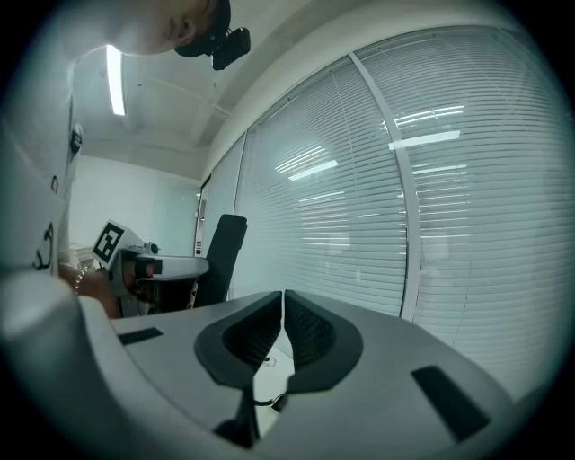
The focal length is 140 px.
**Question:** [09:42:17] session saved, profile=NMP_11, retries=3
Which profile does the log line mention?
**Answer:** NMP_11

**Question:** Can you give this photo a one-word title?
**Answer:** Gripper

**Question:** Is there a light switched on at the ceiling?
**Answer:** Yes, a long, bright light is on at the ceiling.

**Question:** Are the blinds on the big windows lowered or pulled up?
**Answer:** The blinds are lowered over the windows.

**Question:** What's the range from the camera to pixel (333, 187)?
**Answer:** roughly 0.504 m

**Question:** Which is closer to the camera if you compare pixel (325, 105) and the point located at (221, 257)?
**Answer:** the point located at (221, 257)

